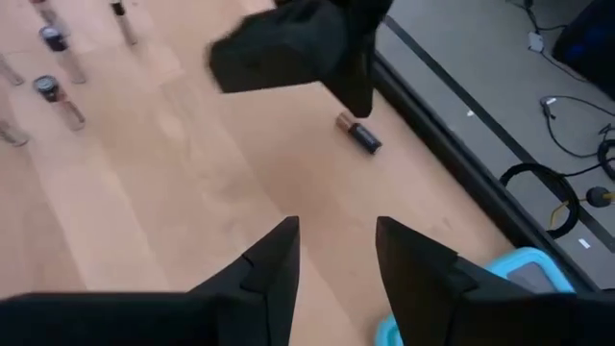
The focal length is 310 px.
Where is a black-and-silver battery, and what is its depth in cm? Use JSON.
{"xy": [48, 87], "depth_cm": 21.4}
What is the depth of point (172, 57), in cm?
30.5
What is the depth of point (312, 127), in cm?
29.5
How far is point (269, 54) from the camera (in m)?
0.120
